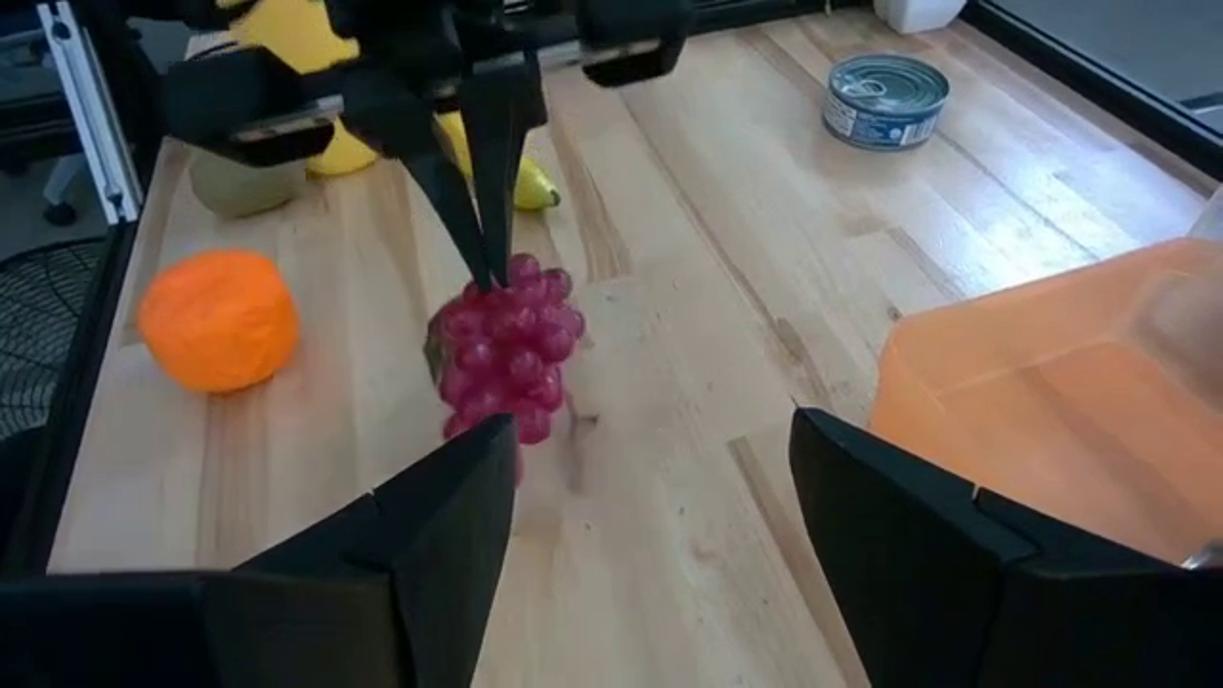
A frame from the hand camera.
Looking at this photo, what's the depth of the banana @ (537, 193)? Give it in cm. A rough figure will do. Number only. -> 42
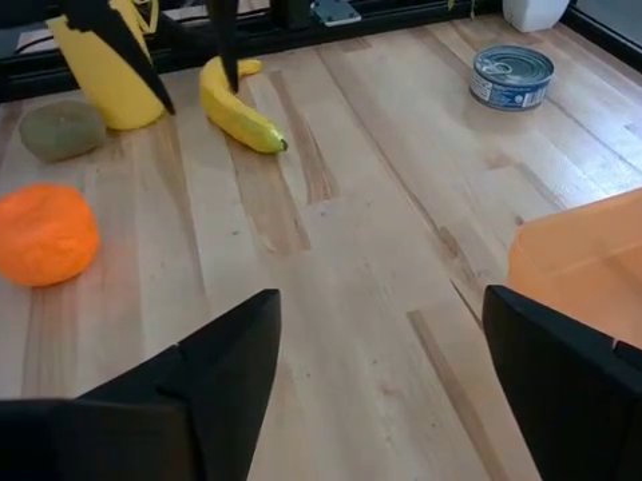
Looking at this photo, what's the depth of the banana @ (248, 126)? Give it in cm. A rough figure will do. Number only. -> 42
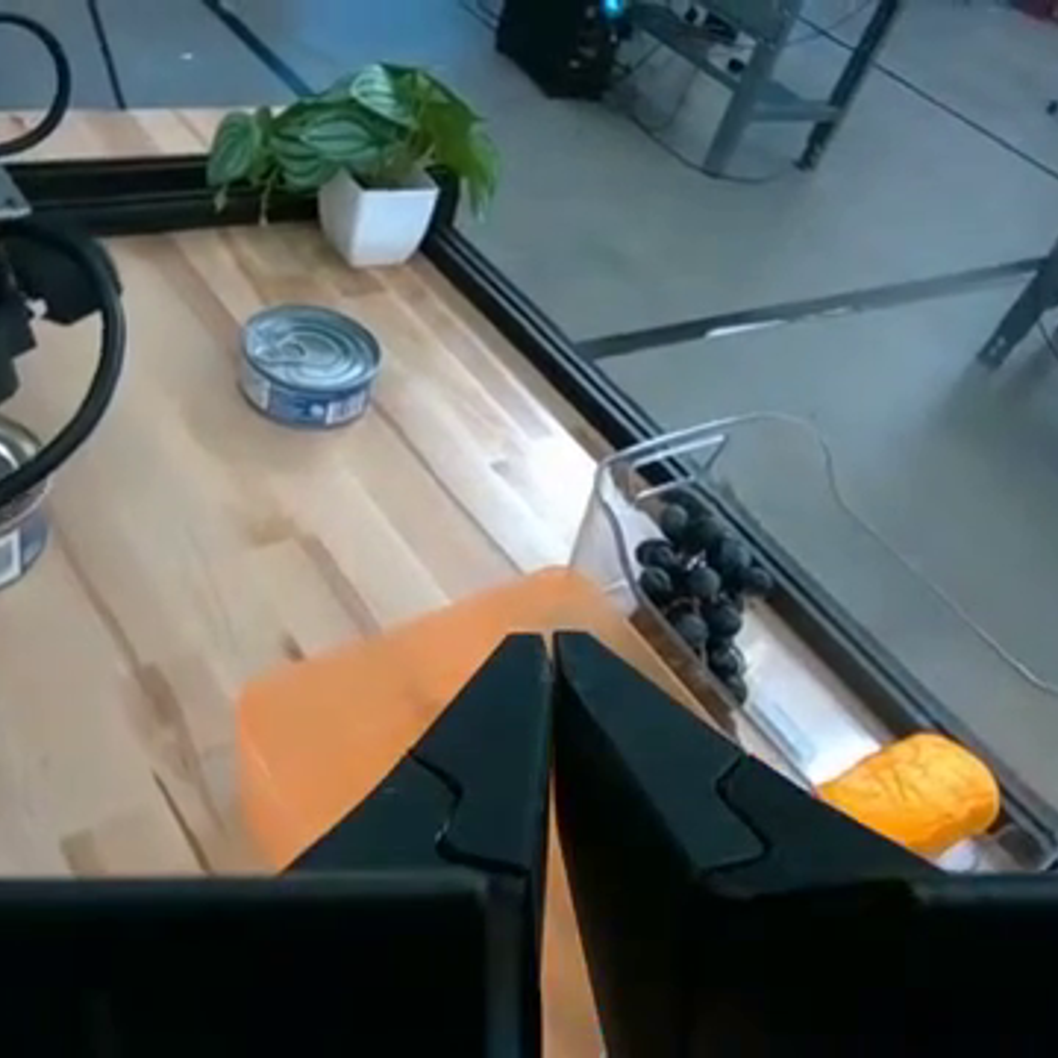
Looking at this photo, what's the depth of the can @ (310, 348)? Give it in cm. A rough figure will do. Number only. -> 59
